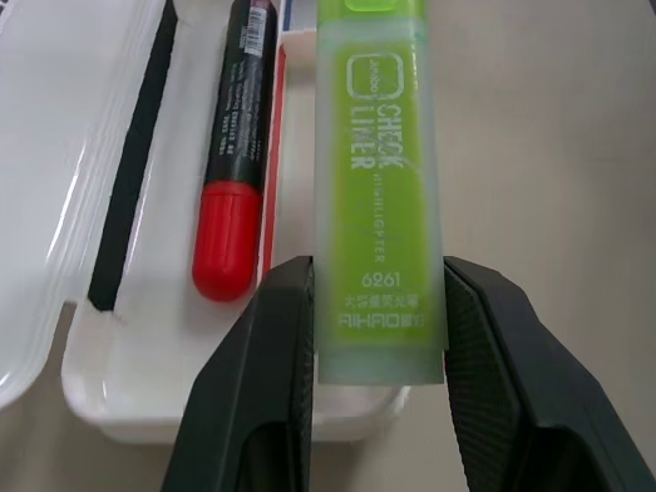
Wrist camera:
Work out which of the highlighter near [379, 173] and the red cap near [226, 247] is closer to the camera. Tell me briefly.
The highlighter is closer to the camera.
distance camera the spot at [412, 375]
Tell me briefly.
Roughly 9.0 cm.
Could you check if the spot at [420, 156] is closer to the camera than 8 cm? Write 1 for yes and 0 for no.
0
camera to the spot at [354, 77] distance pls
Tell me briefly.
I'd estimate 10.3 cm.
closest to cam between the spot at [270, 378] and the spot at [269, 216]? Tell me briefly.
It looks like the spot at [270, 378] is nearer.
distance from the highlighter near [379, 173] to the spot at [269, 216]? Tell me briefly.
6.0 cm or so.
